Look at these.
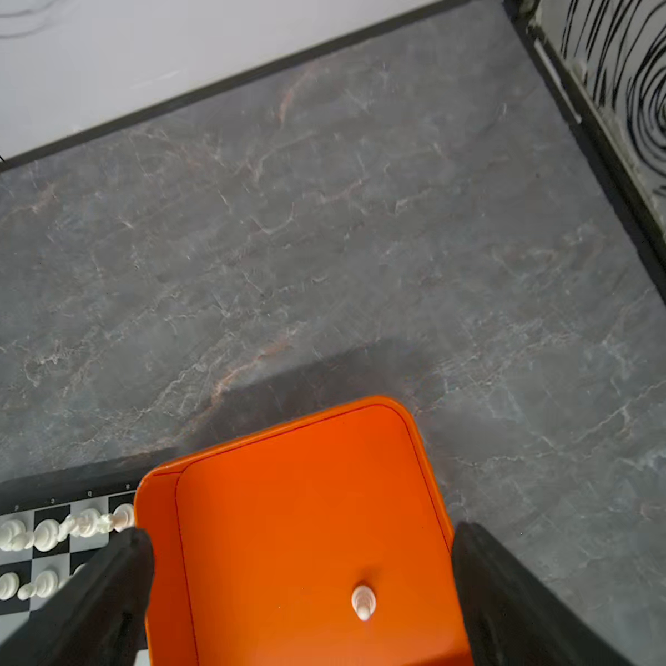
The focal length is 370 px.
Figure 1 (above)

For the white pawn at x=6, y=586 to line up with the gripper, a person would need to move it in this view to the right.
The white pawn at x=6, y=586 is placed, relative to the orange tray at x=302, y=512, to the left in this shot.
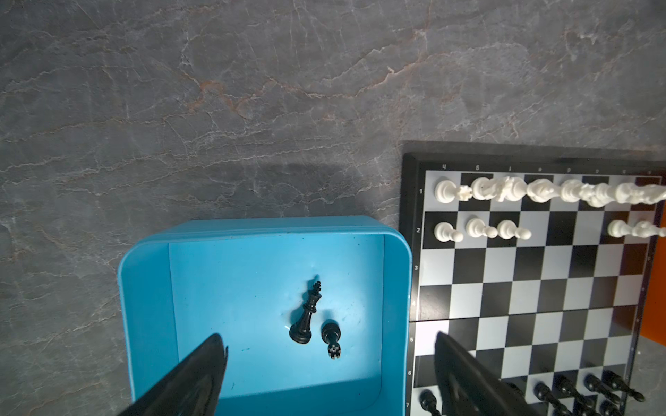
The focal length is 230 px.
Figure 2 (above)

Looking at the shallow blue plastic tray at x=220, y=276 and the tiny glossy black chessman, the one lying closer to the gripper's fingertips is the tiny glossy black chessman.
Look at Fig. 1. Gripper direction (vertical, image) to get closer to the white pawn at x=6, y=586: down.
